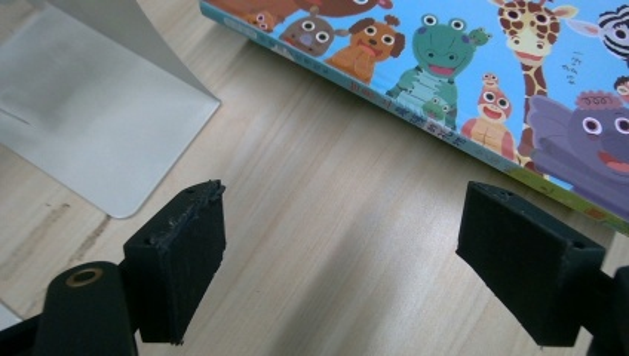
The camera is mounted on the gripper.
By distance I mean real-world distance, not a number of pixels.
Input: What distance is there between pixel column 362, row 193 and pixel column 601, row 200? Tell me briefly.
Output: Looks like 10.4 centimetres.
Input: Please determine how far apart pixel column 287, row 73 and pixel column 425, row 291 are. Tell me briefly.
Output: Estimated: 14.5 centimetres.
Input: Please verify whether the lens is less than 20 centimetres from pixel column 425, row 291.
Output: Yes
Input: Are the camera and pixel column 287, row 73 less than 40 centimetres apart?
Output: Yes
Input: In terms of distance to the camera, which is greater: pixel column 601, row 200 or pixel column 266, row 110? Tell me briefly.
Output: pixel column 266, row 110
